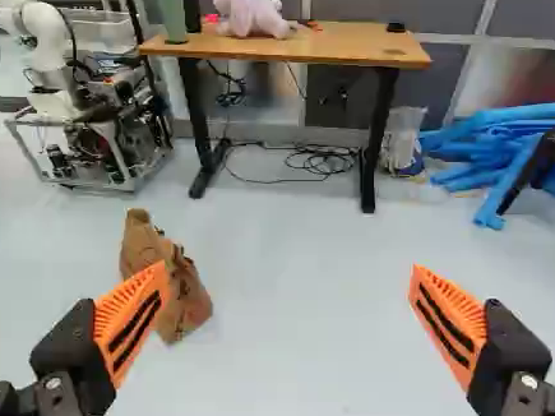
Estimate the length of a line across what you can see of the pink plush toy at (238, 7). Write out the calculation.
Physical size ≈ 24.9 cm
Edges: (215, 6), (280, 10)
Apparent size = sqrt((280 - 215)^2 + (10 - 6)^2) = 65 px
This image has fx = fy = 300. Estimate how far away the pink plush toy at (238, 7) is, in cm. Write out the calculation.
Depth = focal length * physical size / apparent size = 300 * 24.9 / 65 = 114.9 cm
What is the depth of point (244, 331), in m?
1.039
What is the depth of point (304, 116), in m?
1.839
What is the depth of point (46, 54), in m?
1.123
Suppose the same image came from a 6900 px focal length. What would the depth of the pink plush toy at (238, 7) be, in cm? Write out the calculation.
Depth = focal length * physical size / apparent size = 6900 * 24.9 / 65 = 2643.2 cm
